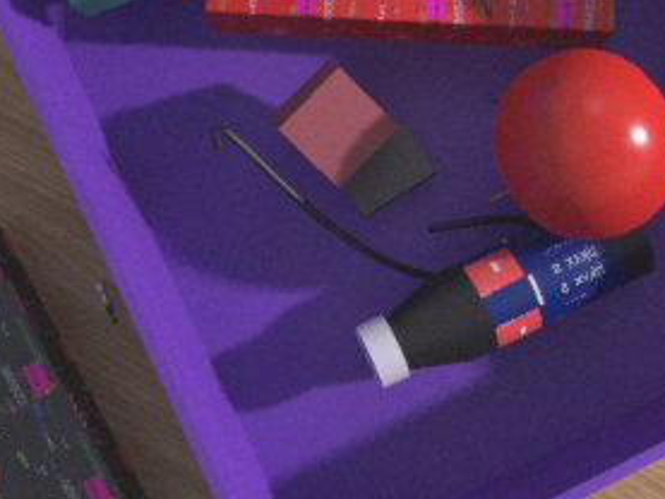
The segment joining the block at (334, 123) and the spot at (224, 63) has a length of 0.092 m.
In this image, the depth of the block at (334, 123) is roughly 0.580 m.
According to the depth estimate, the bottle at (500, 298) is 0.582 m from the camera.
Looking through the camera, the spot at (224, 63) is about 0.645 m away.
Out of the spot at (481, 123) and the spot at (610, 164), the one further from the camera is the spot at (481, 123).
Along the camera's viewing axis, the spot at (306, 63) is 0.643 m out.
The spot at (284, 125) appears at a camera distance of 0.577 m.
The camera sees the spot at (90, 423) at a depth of 0.610 m.
